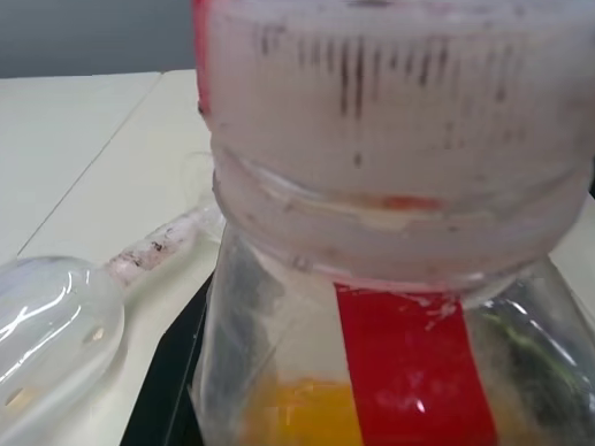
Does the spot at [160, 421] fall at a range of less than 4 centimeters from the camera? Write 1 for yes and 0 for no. 0
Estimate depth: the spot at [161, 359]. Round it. 7 centimeters
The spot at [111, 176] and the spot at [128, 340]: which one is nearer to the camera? the spot at [128, 340]
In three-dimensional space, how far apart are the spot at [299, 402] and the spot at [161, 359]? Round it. 2 centimeters
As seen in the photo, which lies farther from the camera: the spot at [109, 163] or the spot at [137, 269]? the spot at [109, 163]
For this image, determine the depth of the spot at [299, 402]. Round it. 7 centimeters
